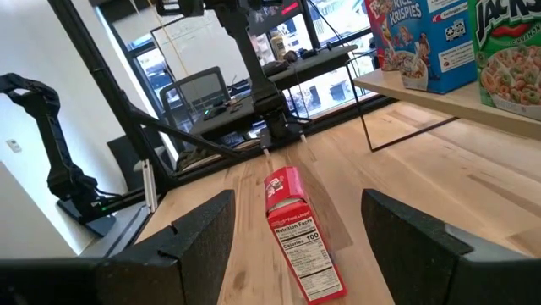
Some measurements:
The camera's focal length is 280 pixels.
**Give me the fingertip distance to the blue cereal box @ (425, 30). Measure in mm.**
228

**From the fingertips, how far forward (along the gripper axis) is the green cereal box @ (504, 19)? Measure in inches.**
3.4

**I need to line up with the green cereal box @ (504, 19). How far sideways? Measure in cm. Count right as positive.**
+12.8

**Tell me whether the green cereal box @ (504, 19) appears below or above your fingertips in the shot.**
above

